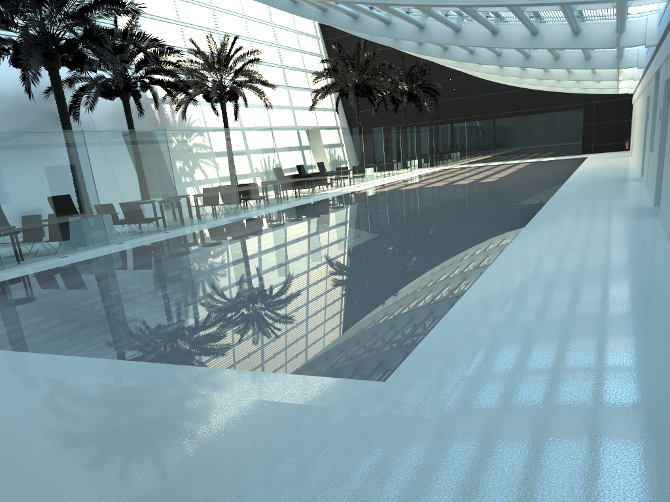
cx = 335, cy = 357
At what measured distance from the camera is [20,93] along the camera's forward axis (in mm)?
19034

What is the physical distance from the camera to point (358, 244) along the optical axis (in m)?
10.5

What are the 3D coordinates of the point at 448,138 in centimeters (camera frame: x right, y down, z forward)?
(754, -1451, 3790)

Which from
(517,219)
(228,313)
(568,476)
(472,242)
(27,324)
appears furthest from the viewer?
(517,219)

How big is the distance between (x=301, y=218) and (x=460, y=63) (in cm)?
1512

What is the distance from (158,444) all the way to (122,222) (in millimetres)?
12255

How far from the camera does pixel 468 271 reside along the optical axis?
7513 millimetres

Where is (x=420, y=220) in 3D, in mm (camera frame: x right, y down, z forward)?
(1950, -3120, 13030)

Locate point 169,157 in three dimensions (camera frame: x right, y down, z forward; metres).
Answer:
(-4.57, -5.49, 15.72)

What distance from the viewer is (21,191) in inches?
467

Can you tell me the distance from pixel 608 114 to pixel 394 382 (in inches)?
1487

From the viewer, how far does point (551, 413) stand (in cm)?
342

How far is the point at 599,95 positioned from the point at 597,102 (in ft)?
1.20

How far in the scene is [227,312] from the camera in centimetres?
667

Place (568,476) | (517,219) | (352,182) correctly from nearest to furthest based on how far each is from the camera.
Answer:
(568,476), (517,219), (352,182)

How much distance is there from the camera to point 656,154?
1143 cm

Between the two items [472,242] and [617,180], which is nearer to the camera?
[472,242]

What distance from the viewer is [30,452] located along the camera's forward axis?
141 inches

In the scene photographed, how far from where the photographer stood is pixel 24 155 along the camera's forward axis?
11869mm

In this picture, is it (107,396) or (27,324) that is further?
(27,324)

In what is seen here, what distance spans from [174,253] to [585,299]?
856 cm

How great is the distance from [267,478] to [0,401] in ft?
9.01

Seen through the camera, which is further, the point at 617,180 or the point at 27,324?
the point at 617,180
